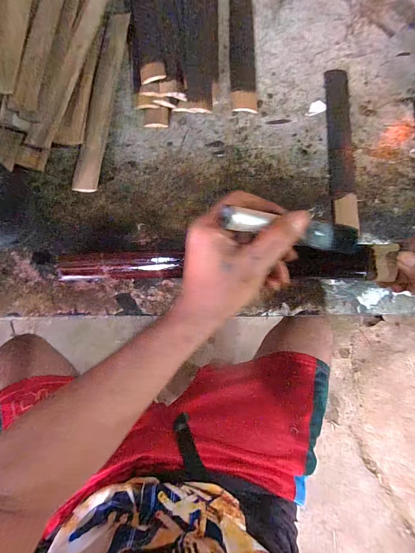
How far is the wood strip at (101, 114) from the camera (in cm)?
46.7
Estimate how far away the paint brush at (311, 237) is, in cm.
24.8
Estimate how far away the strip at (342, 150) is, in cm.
49.5
